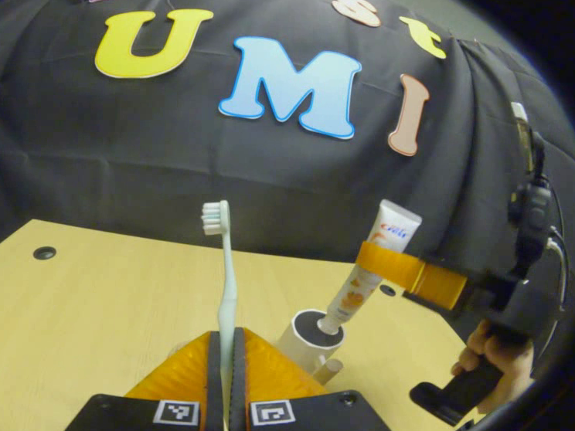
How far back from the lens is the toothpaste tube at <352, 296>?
approximately 25.9cm
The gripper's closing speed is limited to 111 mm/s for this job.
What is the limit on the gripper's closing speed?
111 mm/s
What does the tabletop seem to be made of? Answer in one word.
Wood
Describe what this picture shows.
A gripper holds an upright toothbrush over a light wooden table while a second, hand-held gripper holds a toothpaste tube at a white cup, with colorful letters on a black cloth behind.
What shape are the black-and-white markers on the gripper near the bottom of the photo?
The markers are square.
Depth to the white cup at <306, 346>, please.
approximately 26.2cm
